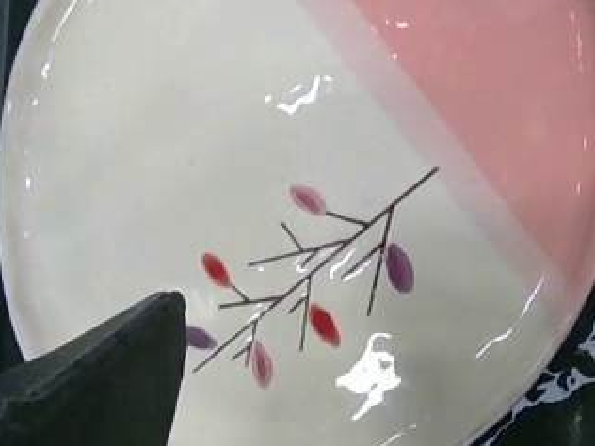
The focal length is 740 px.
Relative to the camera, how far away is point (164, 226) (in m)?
0.231

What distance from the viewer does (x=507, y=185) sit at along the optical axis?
0.178 metres

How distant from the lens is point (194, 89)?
0.775 feet

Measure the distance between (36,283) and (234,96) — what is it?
91 mm

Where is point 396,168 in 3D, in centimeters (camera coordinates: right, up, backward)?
(2.6, 1.5, -19.5)

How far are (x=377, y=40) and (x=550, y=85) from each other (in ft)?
0.172

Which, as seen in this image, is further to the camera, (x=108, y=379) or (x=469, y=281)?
(x=469, y=281)

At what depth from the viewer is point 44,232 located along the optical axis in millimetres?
256

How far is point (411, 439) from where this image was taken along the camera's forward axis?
0.598 ft

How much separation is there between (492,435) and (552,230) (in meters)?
0.088

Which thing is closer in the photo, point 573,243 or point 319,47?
point 573,243

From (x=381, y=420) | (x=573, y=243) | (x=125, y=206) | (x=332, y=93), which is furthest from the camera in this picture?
(x=125, y=206)

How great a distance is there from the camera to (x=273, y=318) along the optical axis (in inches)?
8.14

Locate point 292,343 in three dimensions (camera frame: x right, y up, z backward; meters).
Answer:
(-0.001, -0.033, -0.203)

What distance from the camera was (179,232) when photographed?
22.7 cm

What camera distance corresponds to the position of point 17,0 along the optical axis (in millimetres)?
324

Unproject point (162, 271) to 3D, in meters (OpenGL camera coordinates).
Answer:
(-0.040, -0.015, -0.229)

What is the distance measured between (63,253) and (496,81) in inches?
5.92

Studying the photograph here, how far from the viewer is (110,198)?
0.805 feet

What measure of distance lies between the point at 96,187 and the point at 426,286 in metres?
0.118

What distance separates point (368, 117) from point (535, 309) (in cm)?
7.0

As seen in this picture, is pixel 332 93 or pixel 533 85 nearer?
pixel 533 85

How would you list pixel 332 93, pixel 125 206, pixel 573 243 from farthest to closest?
pixel 125 206 > pixel 332 93 > pixel 573 243
